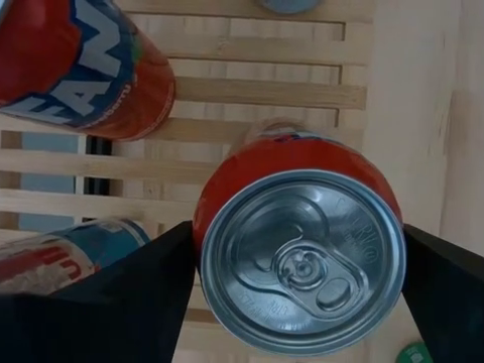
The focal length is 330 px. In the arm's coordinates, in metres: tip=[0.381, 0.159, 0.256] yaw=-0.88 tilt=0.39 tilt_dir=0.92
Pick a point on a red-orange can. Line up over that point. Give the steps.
Red-orange can: at (298, 235)
Going straight down, the gripper lands at: (303, 241)
Error right in the image: about 0.000 m
Error up in the image: about 0.004 m
Image right, in the arm's axes = (cos(yaw), sin(yaw)) = (cos(-0.88), sin(-0.88)) = (0.637, -0.771)
Image up, in the arm's axes = (-sin(yaw), cos(yaw)) = (0.771, 0.637)
Move = error right * image right + error up * image up = 0.000 * (0.637, -0.771) + 0.004 * (0.771, 0.637) = (0.003, 0.003) m
Target = tip + move = (0.381, 0.159) + (0.003, 0.003) = (0.384, 0.162) m
Distance to move = sqrt(0.003^2 + 0.003^2) = 0.004 m
Already lined up (within 0.02 m)? 0.004 < 0.02, so yes
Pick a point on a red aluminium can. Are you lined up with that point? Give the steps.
Red aluminium can: at (56, 65)
Going straight down, the gripper lands at: (303, 241)
Error right in the image: about -0.079 m
Error up in the image: about 0.059 m
Image right, in the arm's axes = (cos(yaw), sin(yaw)) = (cos(-0.88), sin(-0.88)) = (0.637, -0.771)
Image up, in the arm's axes = (-sin(yaw), cos(yaw)) = (0.771, 0.637)
Move = error right * image right + error up * image up = -0.079 * (0.637, -0.771) + 0.059 * (0.771, 0.637) = (-0.005, 0.098) m
Target = tip + move = (0.381, 0.159) + (-0.005, 0.098) = (0.376, 0.257) m
Distance to move = sqrt((-0.005)^2 + 0.098^2) = 0.098 m
Lined up (within 0.02 m)? 0.098 >= 0.02, so no
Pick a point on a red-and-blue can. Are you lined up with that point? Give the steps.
Red-and-blue can: at (39, 263)
Going straight down, the gripper lands at: (303, 241)
Error right in the image: about -0.099 m
Error up in the image: about -0.010 m
Image right, in the arm's axes = (cos(yaw), sin(yaw)) = (cos(-0.88), sin(-0.88)) = (0.637, -0.771)
Image up, in the arm's axes = (-sin(yaw), cos(yaw)) = (0.771, 0.637)
Move = error right * image right + error up * image up = -0.099 * (0.637, -0.771) + (-0.010) * (0.771, 0.637) = (-0.071, 0.070) m
Target = tip + move = (0.381, 0.159) + (-0.071, 0.070) = (0.310, 0.229) m
Distance to move = sqrt((-0.071)^2 + 0.070^2) = 0.100 m
Lined up (within 0.02 m)? 0.100 >= 0.02, so no
